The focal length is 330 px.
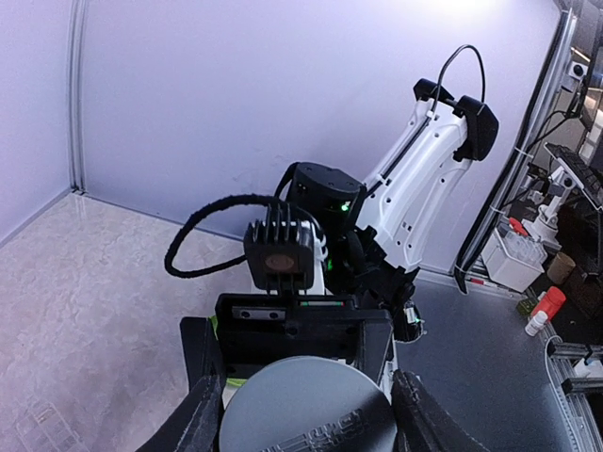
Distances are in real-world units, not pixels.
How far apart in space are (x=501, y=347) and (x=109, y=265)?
31.63 inches

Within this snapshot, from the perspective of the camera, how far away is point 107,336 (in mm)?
426

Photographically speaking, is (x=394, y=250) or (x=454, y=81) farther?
(x=454, y=81)

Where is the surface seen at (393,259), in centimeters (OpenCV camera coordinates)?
(13.3, 4.9, 47.7)

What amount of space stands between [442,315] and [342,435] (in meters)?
0.65

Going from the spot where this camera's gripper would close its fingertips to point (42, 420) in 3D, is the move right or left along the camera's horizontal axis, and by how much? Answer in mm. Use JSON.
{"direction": "left", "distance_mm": 332}

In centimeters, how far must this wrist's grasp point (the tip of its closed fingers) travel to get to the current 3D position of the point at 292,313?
11.9

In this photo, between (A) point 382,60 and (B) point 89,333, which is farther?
(A) point 382,60

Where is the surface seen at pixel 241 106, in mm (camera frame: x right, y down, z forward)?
(-123, -242, 639)

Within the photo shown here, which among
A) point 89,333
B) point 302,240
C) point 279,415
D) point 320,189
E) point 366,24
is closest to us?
point 279,415

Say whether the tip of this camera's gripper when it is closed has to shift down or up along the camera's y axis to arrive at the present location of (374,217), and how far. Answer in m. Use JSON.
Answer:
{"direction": "up", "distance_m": 0.060}

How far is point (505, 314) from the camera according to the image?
2.252ft

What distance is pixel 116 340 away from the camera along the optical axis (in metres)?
0.42

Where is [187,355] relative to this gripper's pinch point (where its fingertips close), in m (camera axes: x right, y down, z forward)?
(-0.073, 0.030, 0.094)

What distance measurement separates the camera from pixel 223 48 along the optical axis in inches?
22.81

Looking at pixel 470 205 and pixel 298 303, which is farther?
pixel 470 205

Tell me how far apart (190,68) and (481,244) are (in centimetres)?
75.3

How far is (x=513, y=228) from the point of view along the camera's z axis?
854mm

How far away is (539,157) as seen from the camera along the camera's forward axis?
0.59 metres

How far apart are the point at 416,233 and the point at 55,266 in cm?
62.6

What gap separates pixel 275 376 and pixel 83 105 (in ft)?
2.79

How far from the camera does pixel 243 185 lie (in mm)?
732

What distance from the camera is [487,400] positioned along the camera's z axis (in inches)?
18.45

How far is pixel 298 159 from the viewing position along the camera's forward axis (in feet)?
2.26

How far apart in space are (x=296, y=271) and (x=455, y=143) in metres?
0.29

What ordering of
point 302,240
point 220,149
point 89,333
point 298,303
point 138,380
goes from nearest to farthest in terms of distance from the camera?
point 302,240, point 298,303, point 138,380, point 89,333, point 220,149

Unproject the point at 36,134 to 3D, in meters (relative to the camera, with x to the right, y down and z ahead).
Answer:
(-0.590, -0.204, 0.553)
